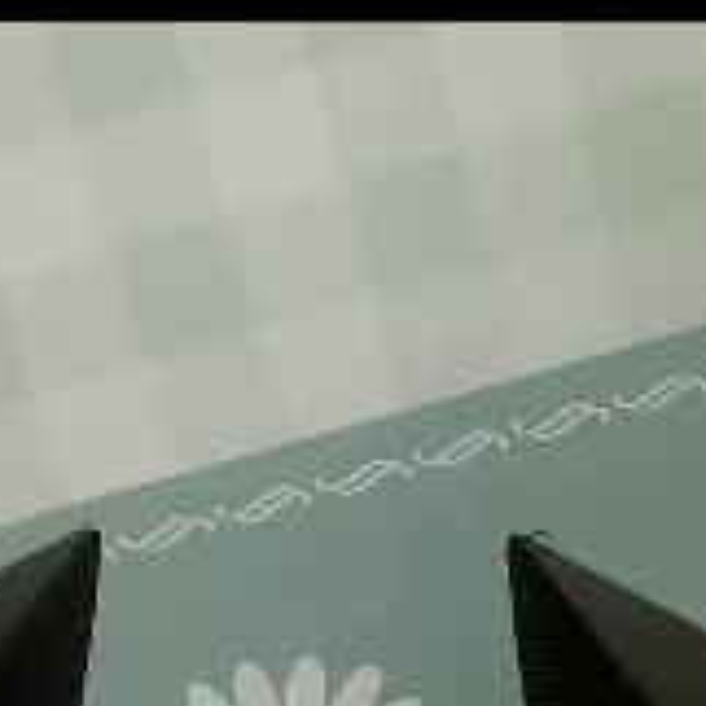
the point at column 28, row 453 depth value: 34.7 cm
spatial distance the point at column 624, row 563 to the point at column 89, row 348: 19.7 cm
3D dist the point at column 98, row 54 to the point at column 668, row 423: 22.3 cm
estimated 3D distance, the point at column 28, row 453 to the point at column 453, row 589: 15.2 cm
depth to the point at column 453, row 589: 36.2 cm
